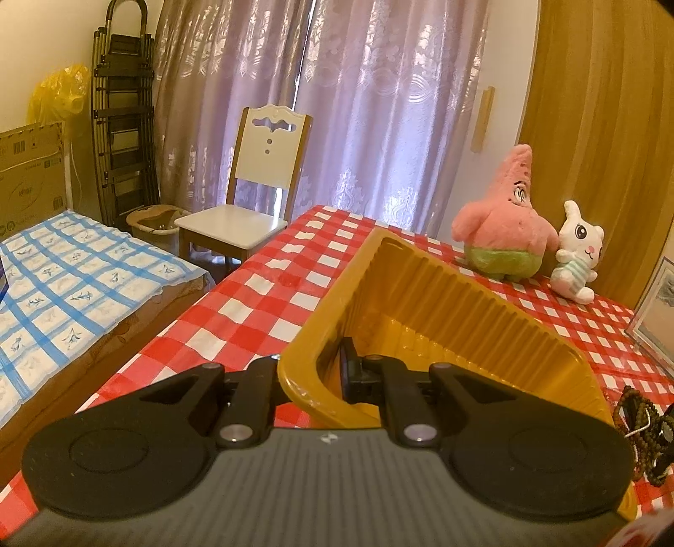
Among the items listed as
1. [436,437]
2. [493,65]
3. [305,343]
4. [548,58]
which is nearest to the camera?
[436,437]

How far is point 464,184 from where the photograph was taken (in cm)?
106.6

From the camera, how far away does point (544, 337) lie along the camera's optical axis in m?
0.247

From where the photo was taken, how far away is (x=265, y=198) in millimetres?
1567

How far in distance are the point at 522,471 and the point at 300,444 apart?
45mm

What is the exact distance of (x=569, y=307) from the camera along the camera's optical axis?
46.3 cm

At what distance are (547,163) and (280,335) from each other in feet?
1.925

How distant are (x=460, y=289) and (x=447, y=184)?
123.6 centimetres

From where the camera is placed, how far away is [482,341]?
267 millimetres

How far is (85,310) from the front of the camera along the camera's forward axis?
57.9 centimetres

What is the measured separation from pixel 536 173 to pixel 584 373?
0.441m

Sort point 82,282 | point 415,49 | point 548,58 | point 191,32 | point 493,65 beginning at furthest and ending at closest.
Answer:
point 191,32, point 415,49, point 493,65, point 82,282, point 548,58

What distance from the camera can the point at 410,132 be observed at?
131.1cm

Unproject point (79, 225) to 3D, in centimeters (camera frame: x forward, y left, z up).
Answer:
(91.8, 95.8, 15.8)

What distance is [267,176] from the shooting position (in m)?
1.460

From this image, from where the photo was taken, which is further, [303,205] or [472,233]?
[303,205]

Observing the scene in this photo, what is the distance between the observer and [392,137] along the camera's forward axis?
136.1 cm

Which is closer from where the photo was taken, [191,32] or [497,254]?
[497,254]

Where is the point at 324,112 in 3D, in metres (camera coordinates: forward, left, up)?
(1.372, 0.025, 0.734)

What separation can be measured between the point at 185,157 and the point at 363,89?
1.107 m

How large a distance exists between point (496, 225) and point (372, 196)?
1061 millimetres

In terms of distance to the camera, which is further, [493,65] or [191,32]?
[191,32]

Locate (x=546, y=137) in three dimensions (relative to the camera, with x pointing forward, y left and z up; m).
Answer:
(0.471, -0.425, 0.254)
